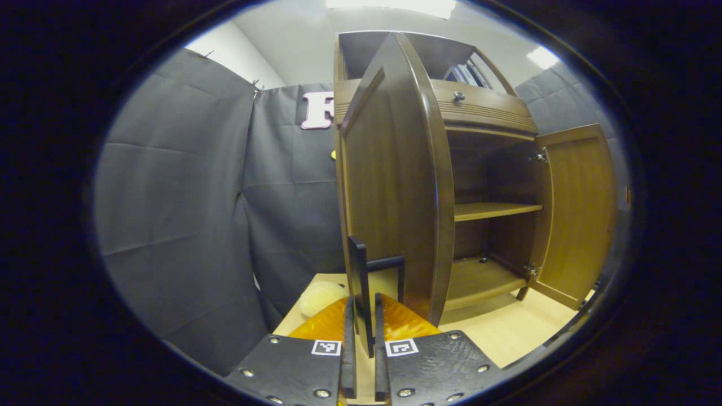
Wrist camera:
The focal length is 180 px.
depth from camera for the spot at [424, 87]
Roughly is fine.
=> Estimated at 4 inches.
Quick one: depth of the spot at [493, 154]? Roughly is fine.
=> That's 23 inches.
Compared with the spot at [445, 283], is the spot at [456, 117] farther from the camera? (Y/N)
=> Y
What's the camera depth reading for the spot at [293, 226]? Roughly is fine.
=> The spot at [293, 226] sits about 36 inches away.
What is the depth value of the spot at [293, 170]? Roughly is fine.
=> That's 36 inches.
